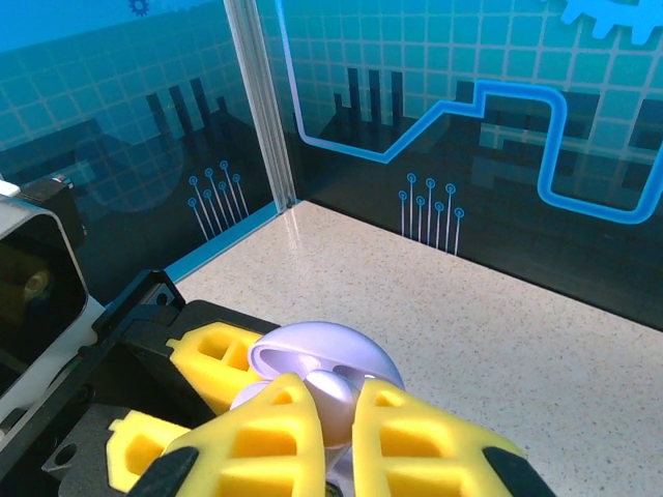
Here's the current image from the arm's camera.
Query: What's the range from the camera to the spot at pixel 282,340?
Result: 0.114 metres
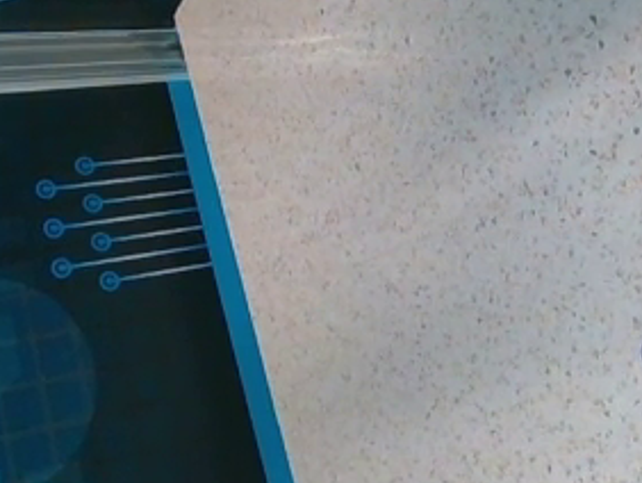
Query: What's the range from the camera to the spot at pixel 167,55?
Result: 0.851 metres
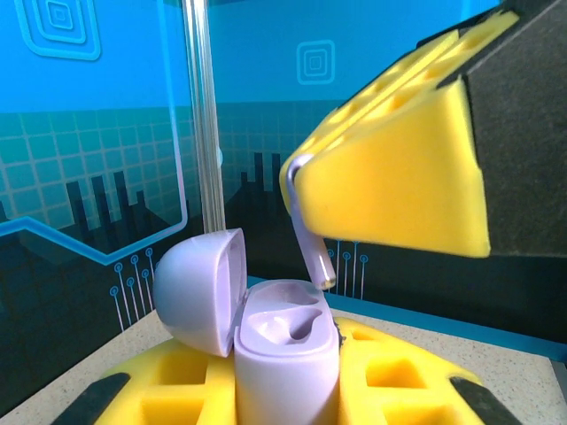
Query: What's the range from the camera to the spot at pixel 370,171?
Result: 0.068 metres
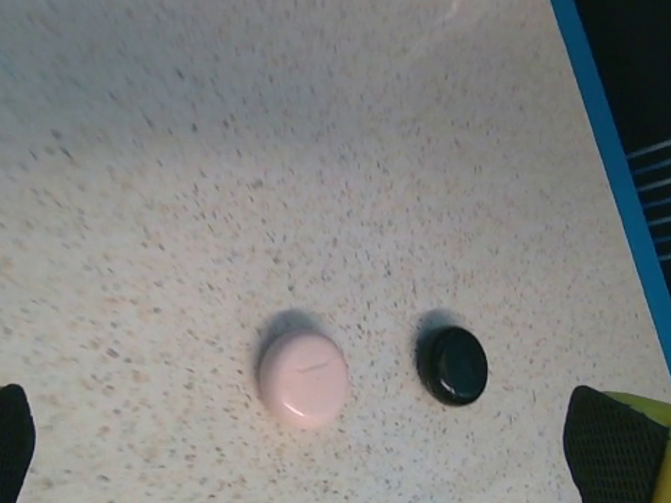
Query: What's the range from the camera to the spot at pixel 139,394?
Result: 0.251 metres
